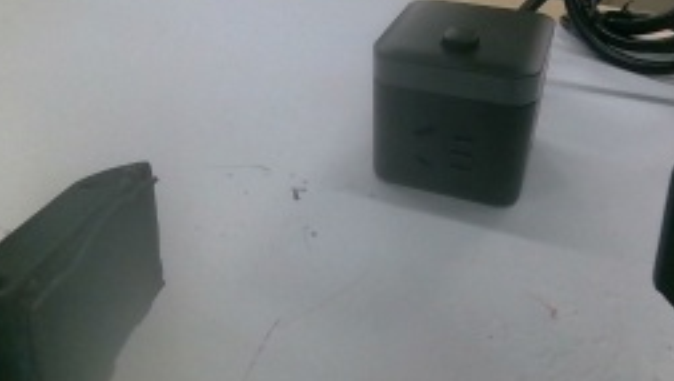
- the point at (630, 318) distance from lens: 0.178 meters
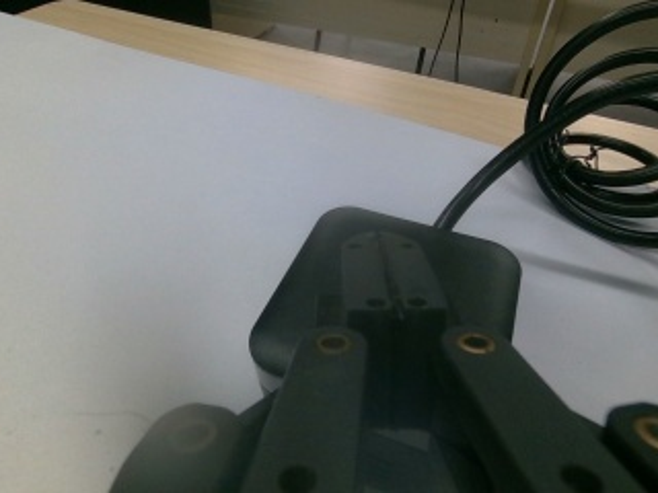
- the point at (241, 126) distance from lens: 0.274 meters
